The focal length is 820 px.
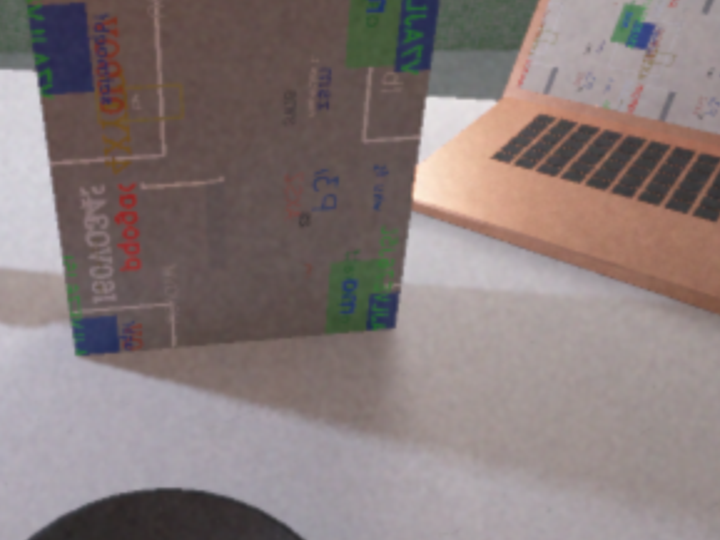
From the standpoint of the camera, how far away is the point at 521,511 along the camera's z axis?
1.403 ft

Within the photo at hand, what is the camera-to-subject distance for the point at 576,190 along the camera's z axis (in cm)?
67.9

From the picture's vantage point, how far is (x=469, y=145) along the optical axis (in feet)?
2.405

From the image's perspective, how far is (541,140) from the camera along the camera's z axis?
2.455 feet

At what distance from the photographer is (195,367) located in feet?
1.593

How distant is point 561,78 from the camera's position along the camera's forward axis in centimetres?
80.9

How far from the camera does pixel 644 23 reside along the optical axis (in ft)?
2.579

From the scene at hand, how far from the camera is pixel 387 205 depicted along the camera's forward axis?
47.8 cm
